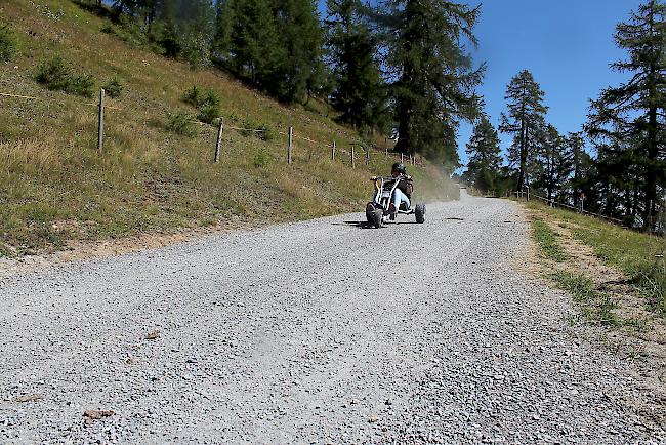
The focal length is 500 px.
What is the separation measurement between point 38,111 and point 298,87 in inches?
1365

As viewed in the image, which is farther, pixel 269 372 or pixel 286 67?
pixel 286 67

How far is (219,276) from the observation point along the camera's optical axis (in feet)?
21.1

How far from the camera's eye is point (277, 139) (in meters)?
23.2

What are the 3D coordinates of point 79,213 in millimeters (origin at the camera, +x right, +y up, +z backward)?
(-4558, 157, -8953)

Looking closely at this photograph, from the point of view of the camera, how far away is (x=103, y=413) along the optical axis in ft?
9.59

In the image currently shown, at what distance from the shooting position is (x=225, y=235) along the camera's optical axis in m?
9.92

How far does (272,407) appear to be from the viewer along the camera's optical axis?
122 inches

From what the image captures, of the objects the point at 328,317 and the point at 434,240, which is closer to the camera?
the point at 328,317

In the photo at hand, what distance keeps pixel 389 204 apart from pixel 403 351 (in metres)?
8.51

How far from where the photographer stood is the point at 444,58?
109 feet

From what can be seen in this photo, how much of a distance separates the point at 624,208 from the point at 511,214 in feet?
96.7

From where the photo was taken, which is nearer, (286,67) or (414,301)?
(414,301)

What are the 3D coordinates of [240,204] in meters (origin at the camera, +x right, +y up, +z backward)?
(-2.36, 0.46, -12.69)

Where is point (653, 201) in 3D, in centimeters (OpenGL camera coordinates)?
(1619, 106, -2519)

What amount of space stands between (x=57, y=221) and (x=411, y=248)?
606cm

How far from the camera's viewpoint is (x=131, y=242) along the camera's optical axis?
8.46m

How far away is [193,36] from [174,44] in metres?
1.80

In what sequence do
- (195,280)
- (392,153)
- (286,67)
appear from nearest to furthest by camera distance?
(195,280), (392,153), (286,67)

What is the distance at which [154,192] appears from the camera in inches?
460

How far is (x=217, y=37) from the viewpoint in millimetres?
49406

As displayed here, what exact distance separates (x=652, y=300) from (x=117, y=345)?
5.59 meters

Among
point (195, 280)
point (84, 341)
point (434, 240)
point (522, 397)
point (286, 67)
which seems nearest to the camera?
point (522, 397)
